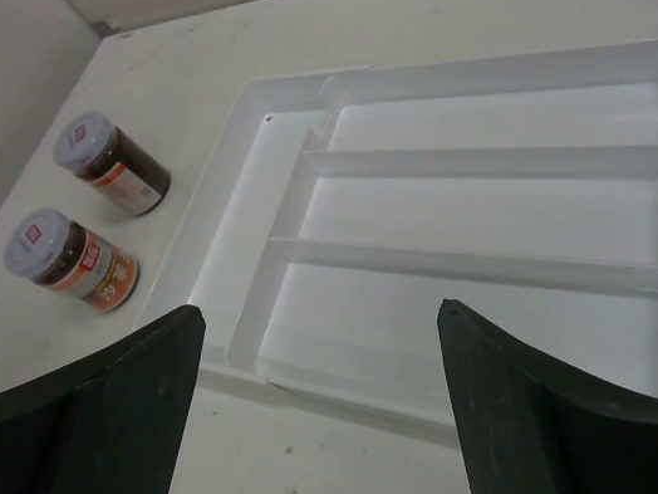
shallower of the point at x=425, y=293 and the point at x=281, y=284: The point at x=425, y=293.
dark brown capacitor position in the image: Not in the image.
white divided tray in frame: Yes.
